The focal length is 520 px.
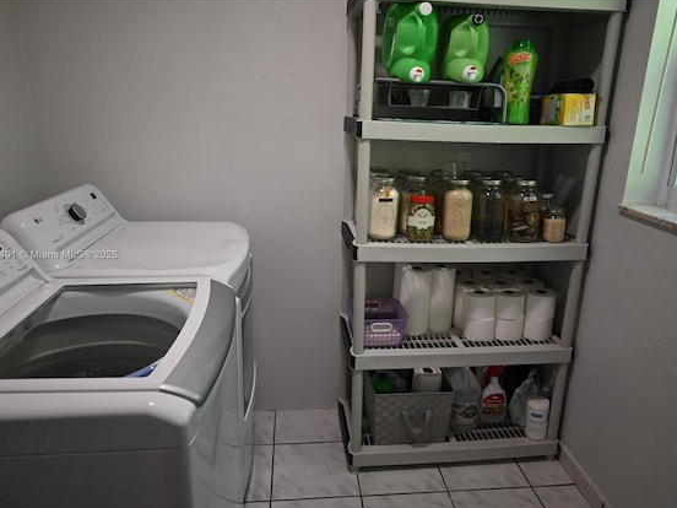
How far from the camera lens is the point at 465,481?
2.00 m

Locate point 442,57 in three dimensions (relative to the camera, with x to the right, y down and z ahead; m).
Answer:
(0.37, -0.70, 1.87)

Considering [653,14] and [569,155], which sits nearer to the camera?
[653,14]

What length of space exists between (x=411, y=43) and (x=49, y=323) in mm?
1310

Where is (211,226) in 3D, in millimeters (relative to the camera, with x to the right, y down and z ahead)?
(-465, -101, 1940)

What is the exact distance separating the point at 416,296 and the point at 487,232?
14.1 inches

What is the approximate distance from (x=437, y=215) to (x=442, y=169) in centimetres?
27

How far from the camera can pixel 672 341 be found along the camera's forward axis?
150 centimetres

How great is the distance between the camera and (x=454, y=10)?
6.26ft

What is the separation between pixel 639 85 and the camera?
163 cm

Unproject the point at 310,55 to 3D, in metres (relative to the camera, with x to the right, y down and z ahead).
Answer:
(-0.10, -0.75, 1.99)

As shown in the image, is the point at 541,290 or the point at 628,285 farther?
the point at 541,290

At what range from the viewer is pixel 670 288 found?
1.51 metres

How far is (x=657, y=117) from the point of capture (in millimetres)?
1631

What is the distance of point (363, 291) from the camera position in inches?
73.6

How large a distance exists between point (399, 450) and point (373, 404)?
212 mm

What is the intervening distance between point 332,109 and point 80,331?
1.21 metres

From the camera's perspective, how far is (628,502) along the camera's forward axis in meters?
1.69

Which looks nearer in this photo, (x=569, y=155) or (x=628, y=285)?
(x=628, y=285)

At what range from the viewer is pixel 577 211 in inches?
76.6

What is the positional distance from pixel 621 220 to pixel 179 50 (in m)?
1.67
